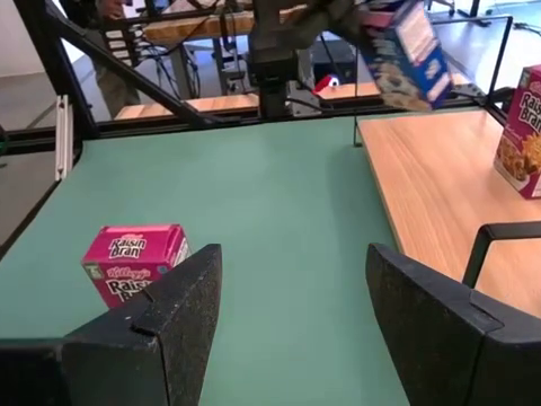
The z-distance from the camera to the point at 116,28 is 1639 millimeters.
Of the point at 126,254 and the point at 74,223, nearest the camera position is the point at 126,254.
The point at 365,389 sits 300 millimeters from the camera.
